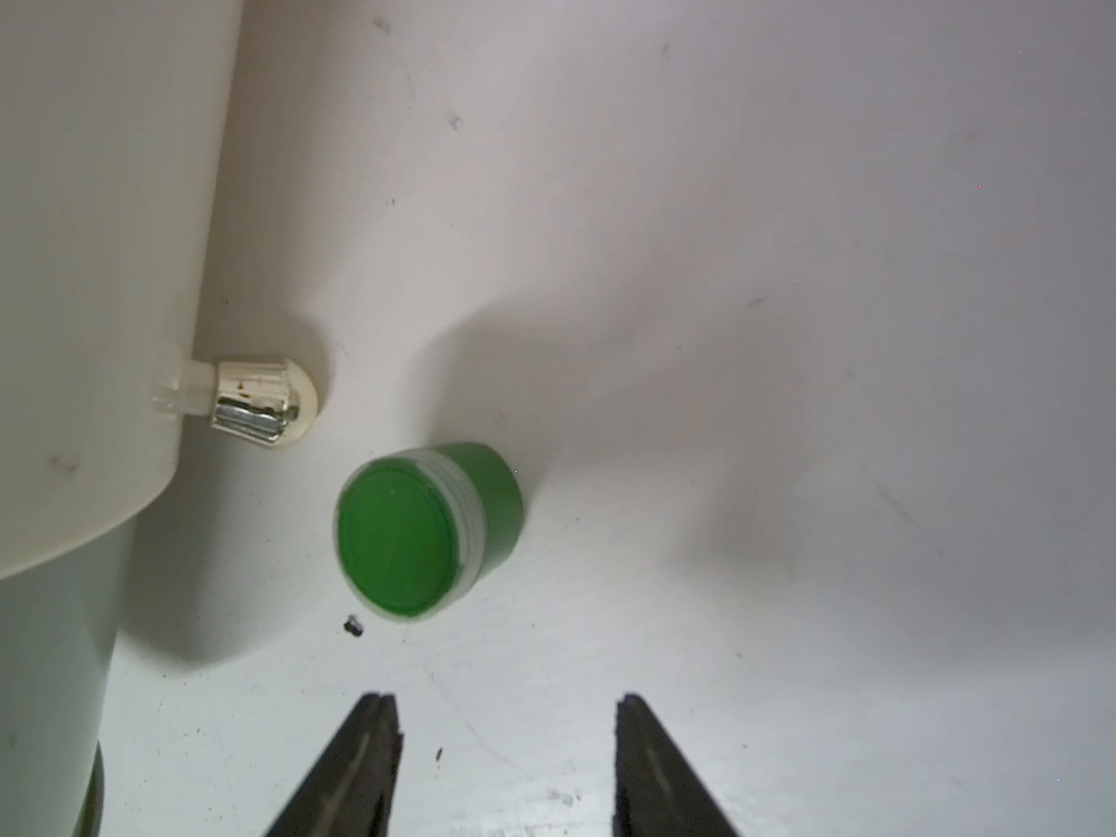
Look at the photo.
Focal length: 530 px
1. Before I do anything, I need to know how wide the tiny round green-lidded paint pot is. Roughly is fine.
3 cm.
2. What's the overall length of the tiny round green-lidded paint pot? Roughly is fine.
4 cm.
